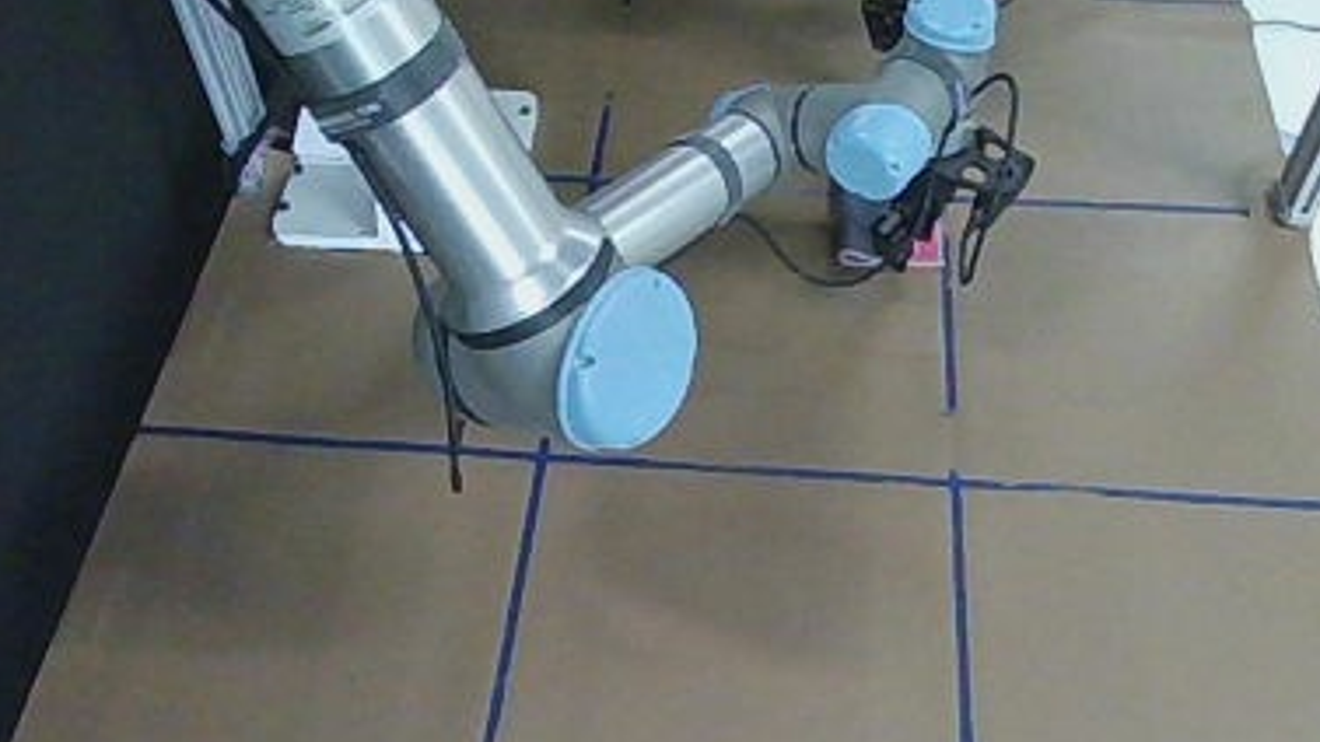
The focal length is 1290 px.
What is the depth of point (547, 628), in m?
1.144
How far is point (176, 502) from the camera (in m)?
1.219
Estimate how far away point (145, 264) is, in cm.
146.7
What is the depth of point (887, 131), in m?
1.037
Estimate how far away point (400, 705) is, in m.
1.099
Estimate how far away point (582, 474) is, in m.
1.237
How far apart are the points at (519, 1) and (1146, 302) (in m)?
0.889
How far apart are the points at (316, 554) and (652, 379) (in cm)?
50.4
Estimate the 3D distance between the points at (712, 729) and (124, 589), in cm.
54.4
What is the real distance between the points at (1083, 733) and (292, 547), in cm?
72.2
